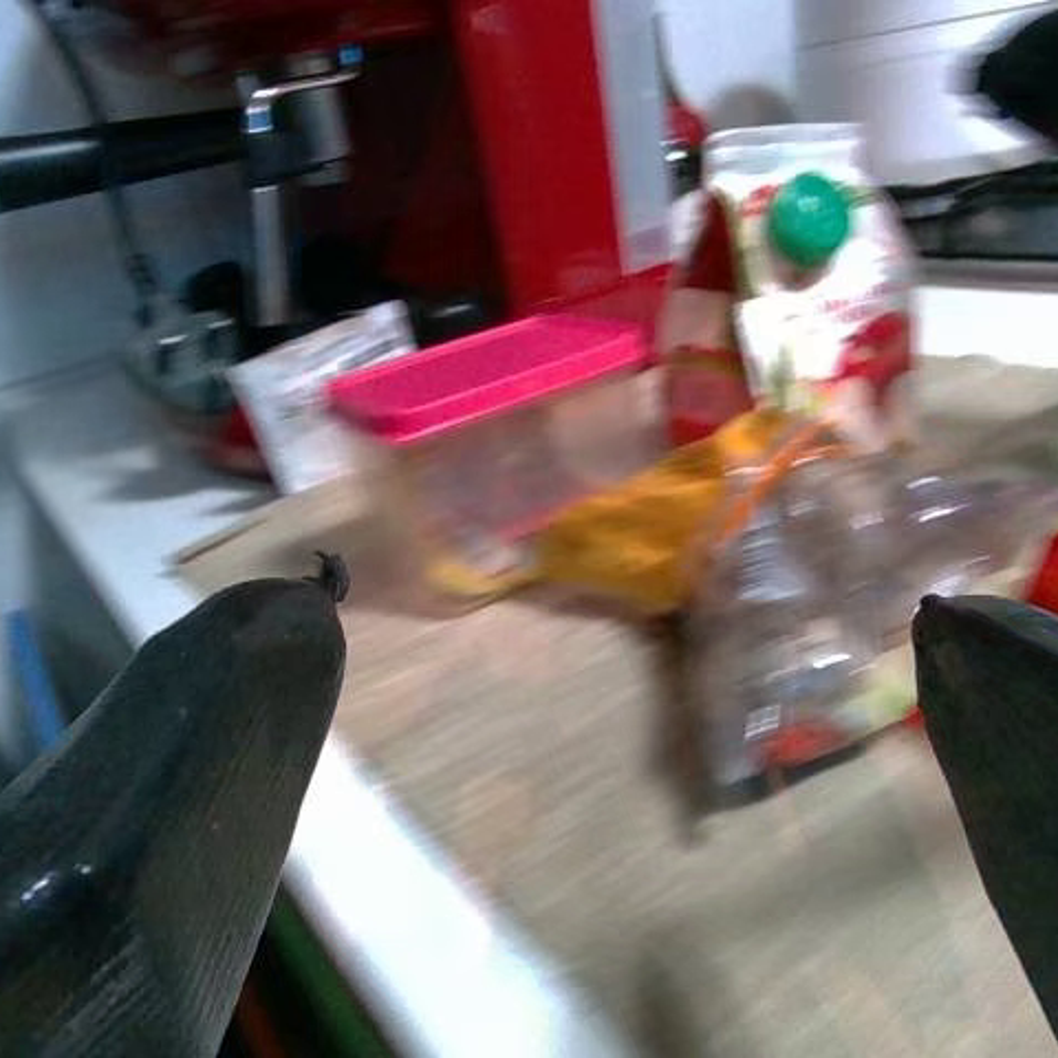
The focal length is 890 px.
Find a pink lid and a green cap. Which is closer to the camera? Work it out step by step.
Pink lid: at (481, 408), depth ≈ 24.1 cm
Green cap: at (810, 217), depth ≈ 27.5 cm
Depths: 24.1 < 27.5
Closer to the camera: pink lid
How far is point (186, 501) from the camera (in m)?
0.394
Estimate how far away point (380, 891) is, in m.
0.173
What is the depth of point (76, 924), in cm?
5.3
